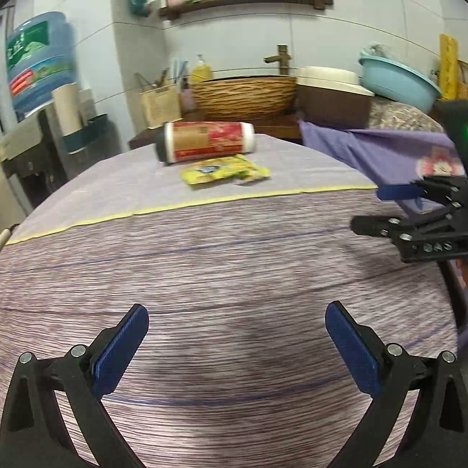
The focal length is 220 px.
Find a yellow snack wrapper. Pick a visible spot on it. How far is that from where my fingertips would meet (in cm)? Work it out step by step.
Where the fingertips would meet: at (236, 299), depth ≈ 13.1 cm
Yellow snack wrapper: at (205, 171), depth ≈ 34.5 cm
Ahead = object depth − fingertip depth = 34.5 − 13.1 = 21.4 cm
Right of the fingertips ≈ -5.2 cm
Down from the fingertips ≈ -14.9 cm
Distance = √(ahead² + right² + down²) = √(21.4² + (-5.2)² + (-14.9)²) = 26.6 cm
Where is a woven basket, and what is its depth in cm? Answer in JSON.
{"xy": [251, 98], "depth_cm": 55.1}
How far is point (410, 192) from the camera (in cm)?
18.8
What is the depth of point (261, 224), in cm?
26.6
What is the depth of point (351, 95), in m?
0.43
